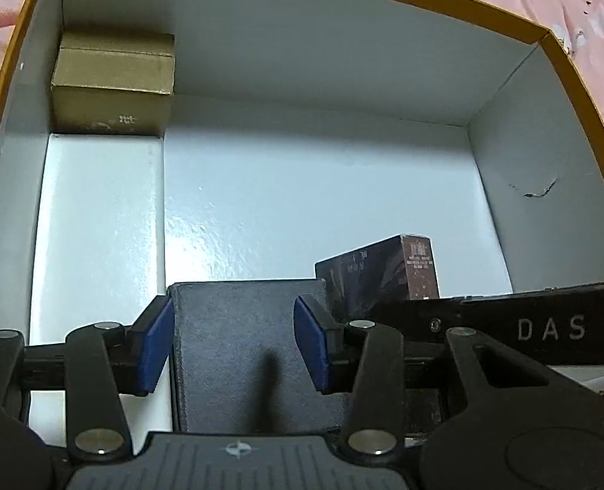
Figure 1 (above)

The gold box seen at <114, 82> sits 19.2 cm from the camera.
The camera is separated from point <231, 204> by 25.4 cm.
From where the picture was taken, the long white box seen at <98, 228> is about 19.5 cm away.
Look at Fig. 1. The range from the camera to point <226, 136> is 26.9 cm.
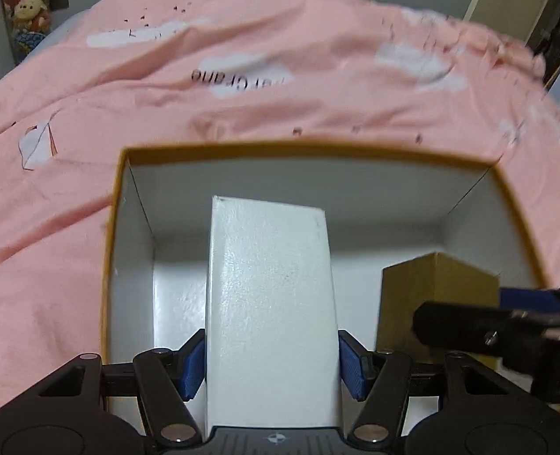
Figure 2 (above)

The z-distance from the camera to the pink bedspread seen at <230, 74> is 43.2 cm.
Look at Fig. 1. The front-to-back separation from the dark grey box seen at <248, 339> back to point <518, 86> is 9.0 cm.
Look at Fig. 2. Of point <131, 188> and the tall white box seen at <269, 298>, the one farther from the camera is point <131, 188>.
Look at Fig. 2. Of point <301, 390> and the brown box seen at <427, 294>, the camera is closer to point <301, 390>.
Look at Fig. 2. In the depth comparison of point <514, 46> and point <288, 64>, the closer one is point <288, 64>.
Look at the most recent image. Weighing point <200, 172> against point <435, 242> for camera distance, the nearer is point <200, 172>.
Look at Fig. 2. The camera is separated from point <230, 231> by 13.2 cm.
